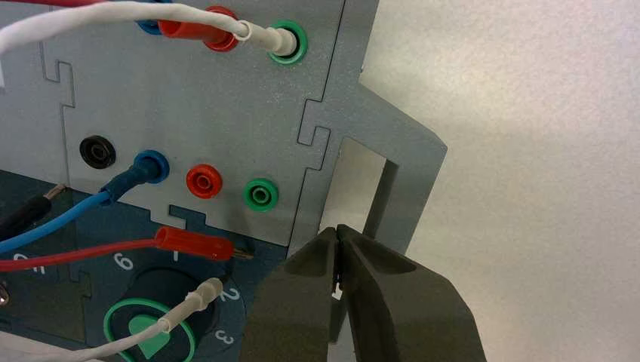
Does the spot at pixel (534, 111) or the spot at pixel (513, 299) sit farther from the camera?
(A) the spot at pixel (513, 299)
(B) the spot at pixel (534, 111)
A
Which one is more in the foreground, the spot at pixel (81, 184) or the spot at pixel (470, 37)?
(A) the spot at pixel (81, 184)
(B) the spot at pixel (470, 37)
A
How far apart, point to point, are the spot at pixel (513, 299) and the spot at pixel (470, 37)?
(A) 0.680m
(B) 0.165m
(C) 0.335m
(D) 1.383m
B
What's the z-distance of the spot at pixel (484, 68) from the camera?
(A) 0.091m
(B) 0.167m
B
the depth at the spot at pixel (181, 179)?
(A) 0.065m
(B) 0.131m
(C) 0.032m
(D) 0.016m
B
